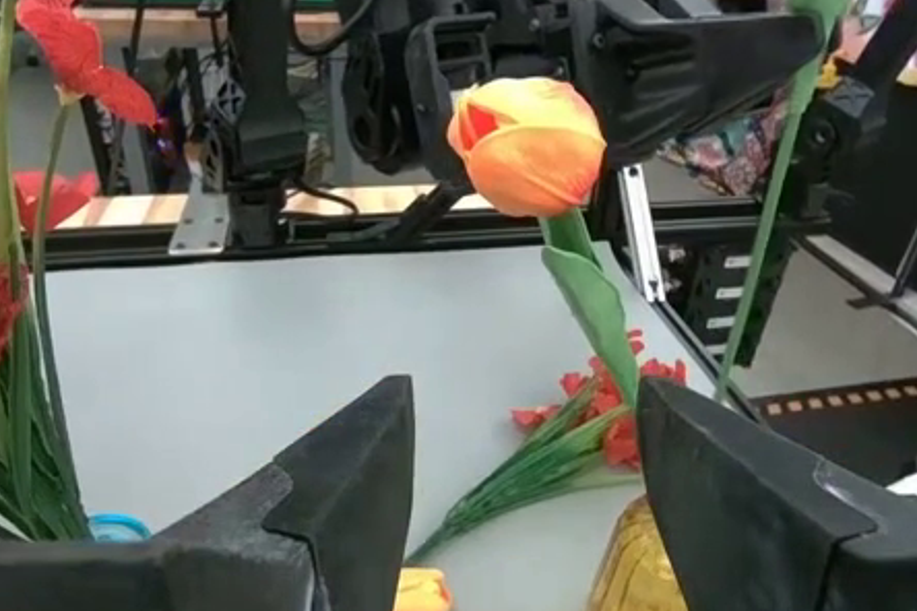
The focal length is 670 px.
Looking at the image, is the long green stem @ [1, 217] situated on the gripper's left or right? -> To reach the long green stem @ [1, 217], the hand has to go left.
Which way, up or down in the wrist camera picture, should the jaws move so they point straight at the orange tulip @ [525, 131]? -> Per the wrist feed, pointing the jaws at the orange tulip @ [525, 131] needs a move up.
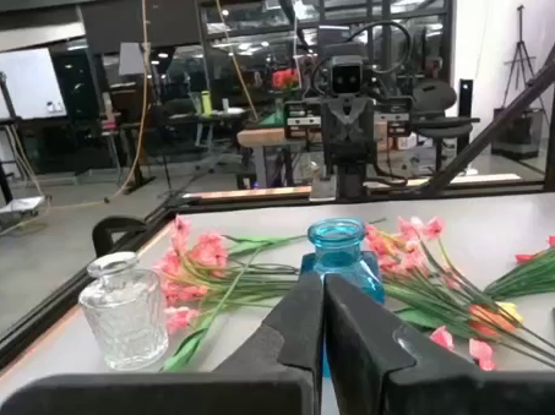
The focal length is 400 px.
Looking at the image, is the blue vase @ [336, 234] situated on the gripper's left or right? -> To reach the blue vase @ [336, 234], the hand has to go right.
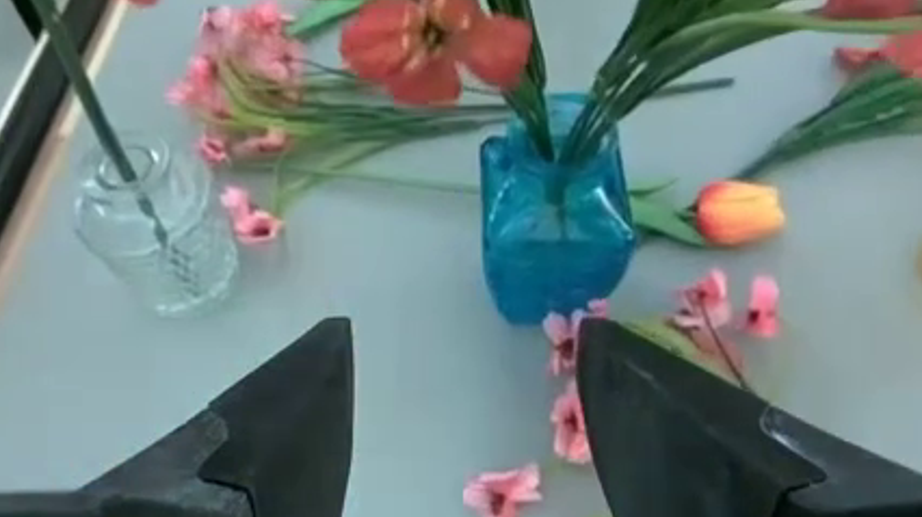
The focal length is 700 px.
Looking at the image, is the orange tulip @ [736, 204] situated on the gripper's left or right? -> To reach the orange tulip @ [736, 204], the hand has to go right.
